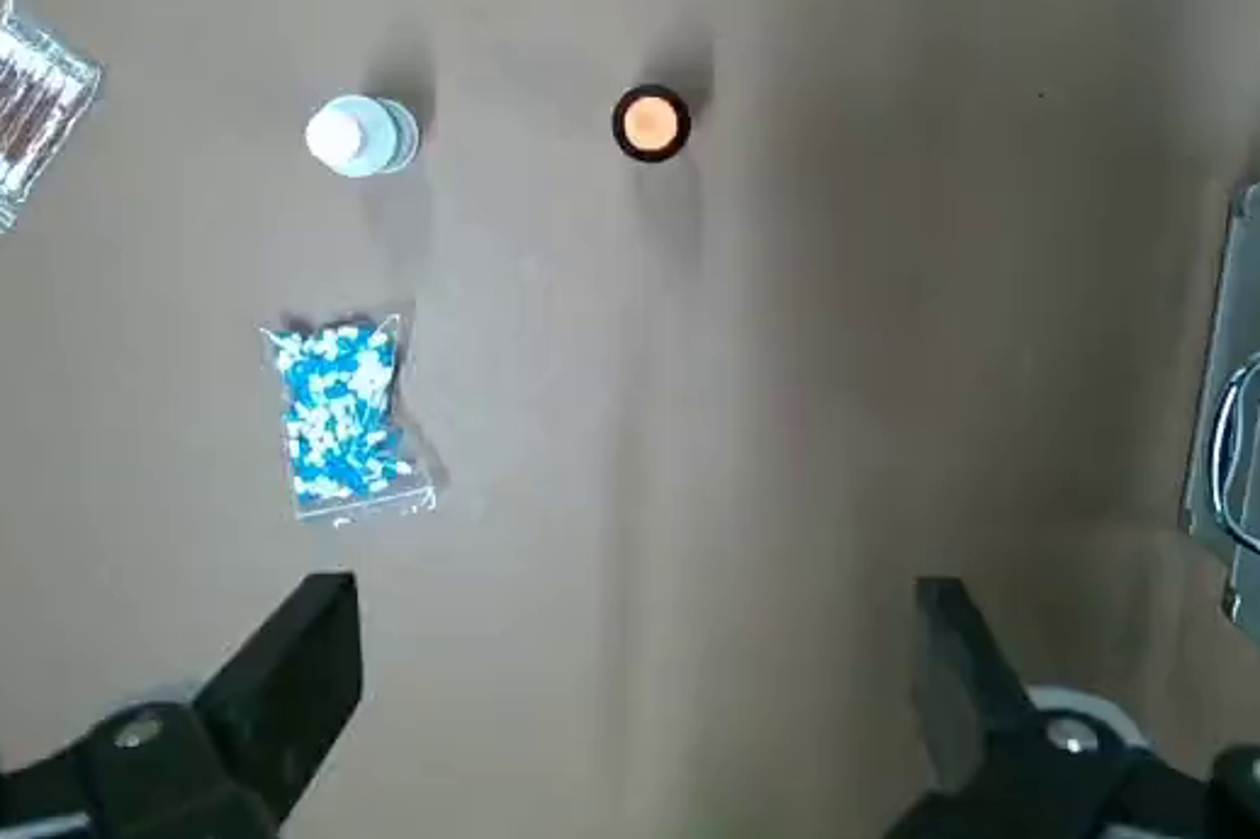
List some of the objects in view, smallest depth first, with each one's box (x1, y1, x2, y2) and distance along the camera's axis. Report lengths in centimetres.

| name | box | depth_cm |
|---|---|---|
| white bottle | [304, 95, 418, 178] | 50.3 |
| small black round container | [611, 83, 691, 163] | 50.7 |
| bag of blue-white capsules | [263, 314, 435, 525] | 61.6 |

